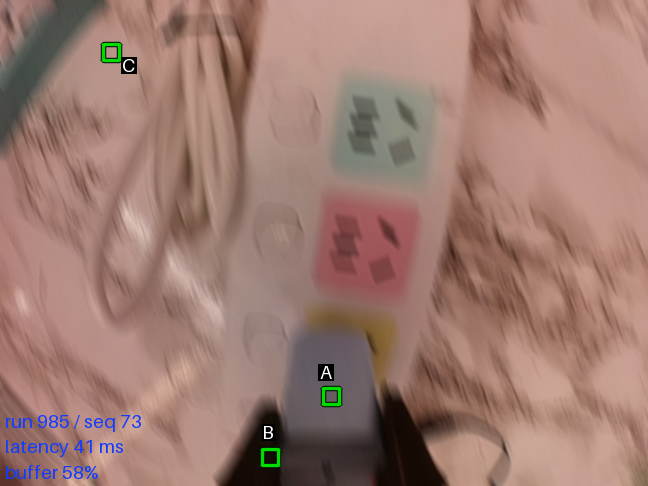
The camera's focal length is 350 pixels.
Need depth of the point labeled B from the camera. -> roughly 7.3 centimetres
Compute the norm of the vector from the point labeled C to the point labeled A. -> roughly 18.8 centimetres
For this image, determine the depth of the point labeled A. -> roughly 8.5 centimetres
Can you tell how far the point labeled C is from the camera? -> roughly 14.4 centimetres
